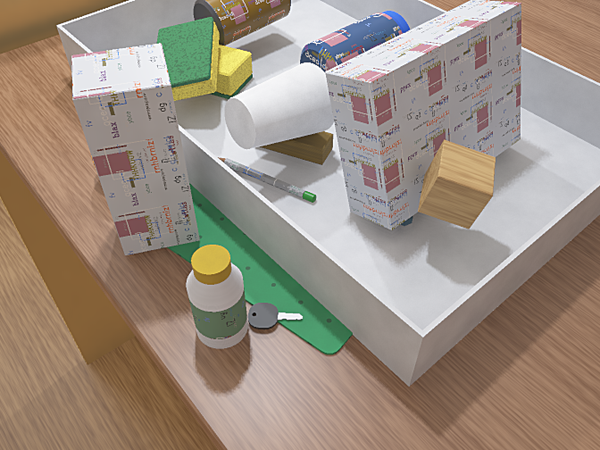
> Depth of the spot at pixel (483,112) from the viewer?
Around 60.9 cm.
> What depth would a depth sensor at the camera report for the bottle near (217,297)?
It's about 46.0 cm away.
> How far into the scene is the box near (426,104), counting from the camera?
Maybe 54.6 cm.
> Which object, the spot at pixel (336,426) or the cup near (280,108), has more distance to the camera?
Looks like the cup near (280,108).
